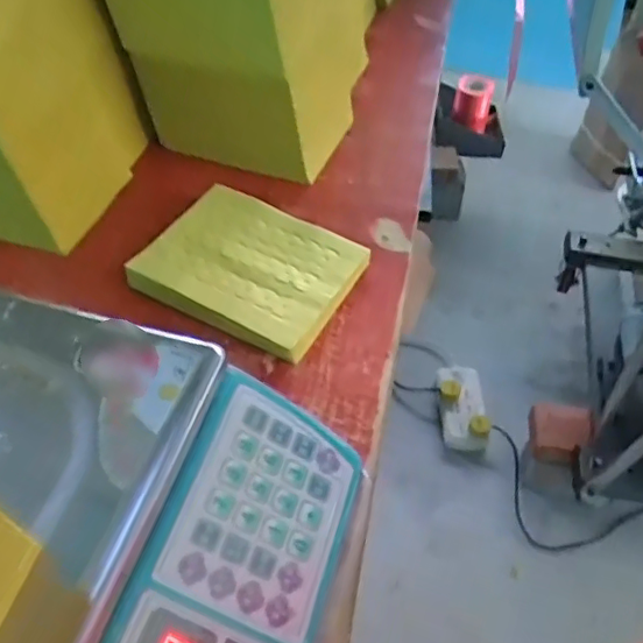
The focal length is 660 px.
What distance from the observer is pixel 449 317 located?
161.7 centimetres

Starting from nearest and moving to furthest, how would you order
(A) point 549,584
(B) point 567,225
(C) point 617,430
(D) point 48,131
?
1. (D) point 48,131
2. (C) point 617,430
3. (A) point 549,584
4. (B) point 567,225

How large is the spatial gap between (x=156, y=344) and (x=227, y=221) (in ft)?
0.69

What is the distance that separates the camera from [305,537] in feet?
1.20

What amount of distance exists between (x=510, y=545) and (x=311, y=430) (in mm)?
1054

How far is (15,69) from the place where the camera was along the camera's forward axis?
49.6 centimetres

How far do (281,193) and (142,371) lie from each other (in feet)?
0.98

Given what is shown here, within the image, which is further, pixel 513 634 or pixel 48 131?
pixel 513 634

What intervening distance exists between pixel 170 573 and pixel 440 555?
1.05 meters

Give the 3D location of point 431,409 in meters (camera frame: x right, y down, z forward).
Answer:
(0.246, 0.197, 1.480)

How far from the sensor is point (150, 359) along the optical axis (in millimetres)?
367

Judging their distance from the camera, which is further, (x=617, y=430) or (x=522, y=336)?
(x=522, y=336)

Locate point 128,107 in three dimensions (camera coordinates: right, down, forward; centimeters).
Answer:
(-17.9, -19.8, 61.4)

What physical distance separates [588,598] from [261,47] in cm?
118.1

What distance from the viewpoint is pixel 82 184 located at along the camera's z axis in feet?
1.83

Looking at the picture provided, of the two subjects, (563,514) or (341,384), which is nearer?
(341,384)

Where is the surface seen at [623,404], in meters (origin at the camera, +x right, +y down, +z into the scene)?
(0.533, 0.147, 1.166)

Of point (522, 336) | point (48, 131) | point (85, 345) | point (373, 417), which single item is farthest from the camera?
point (522, 336)

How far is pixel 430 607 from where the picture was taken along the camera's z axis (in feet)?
3.99

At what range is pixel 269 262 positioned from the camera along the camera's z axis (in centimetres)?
53.4

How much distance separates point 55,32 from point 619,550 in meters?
1.32

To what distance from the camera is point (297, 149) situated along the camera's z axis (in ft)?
1.93

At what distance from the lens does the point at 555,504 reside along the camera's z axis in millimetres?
1387
